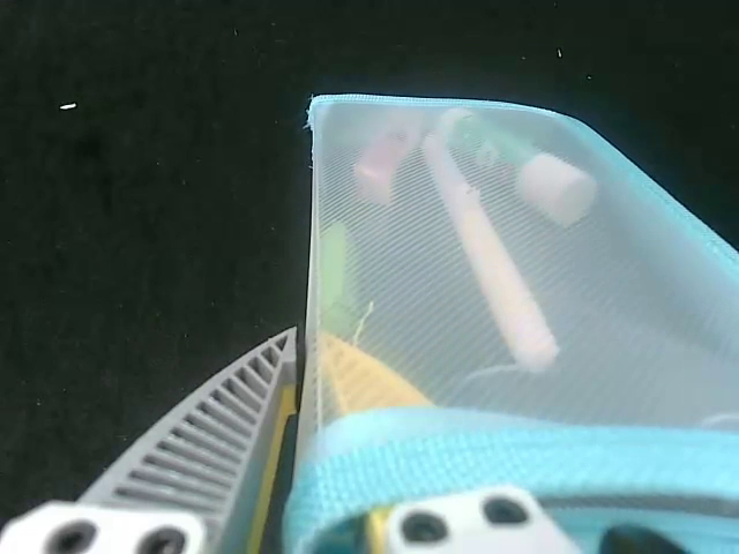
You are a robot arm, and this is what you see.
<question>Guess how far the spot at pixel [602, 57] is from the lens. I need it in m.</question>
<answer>about 0.27 metres</answer>
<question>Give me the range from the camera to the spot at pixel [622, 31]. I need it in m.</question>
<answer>about 0.27 metres</answer>
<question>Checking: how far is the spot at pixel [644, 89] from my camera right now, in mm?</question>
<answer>about 266 millimetres</answer>
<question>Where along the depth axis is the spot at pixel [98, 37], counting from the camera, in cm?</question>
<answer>about 27 centimetres</answer>
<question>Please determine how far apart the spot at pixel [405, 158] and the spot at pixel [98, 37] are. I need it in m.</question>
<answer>about 0.17 metres</answer>
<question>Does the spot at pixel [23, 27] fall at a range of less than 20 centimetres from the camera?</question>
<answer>no</answer>
